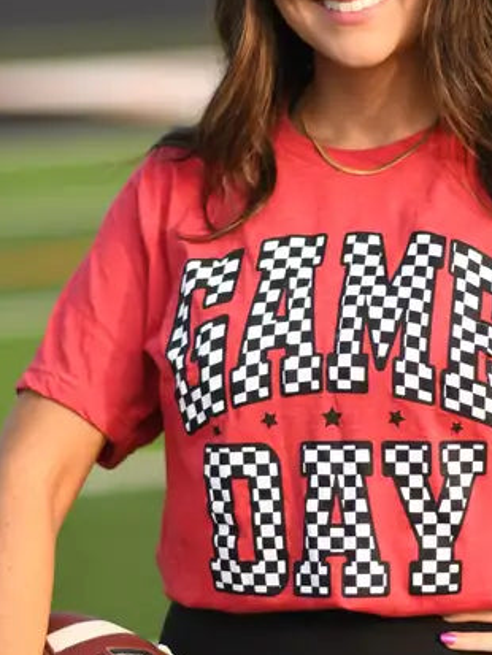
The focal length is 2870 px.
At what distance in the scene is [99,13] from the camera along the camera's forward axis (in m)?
22.4

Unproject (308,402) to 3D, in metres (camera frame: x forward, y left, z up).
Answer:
(2.64, -0.06, -0.07)

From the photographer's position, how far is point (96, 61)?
2162 centimetres

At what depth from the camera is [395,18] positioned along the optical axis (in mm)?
2735

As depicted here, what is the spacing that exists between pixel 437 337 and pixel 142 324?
0.33m

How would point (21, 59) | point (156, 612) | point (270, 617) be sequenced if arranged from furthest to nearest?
point (21, 59), point (156, 612), point (270, 617)

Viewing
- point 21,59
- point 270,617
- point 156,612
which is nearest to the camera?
point 270,617

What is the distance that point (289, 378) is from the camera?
2.65 m

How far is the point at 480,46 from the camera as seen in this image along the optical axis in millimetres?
2717

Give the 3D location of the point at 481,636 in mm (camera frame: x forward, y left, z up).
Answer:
(2648, -218, -286)

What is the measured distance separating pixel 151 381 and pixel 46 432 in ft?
0.38

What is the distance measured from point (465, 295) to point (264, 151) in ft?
0.85

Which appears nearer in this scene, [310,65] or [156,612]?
[310,65]

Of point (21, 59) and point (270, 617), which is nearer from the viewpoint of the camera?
point (270, 617)

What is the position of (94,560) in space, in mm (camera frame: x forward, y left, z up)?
(7567, 399, -614)

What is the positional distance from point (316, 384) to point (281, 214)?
186mm

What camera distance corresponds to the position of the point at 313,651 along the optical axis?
2.68 m

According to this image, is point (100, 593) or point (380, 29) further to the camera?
point (100, 593)

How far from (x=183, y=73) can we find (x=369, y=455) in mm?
17715

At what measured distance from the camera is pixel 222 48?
289cm

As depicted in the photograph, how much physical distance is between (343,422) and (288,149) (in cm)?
30

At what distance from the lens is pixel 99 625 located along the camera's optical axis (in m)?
2.85

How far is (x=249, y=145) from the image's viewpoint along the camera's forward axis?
2.76 m
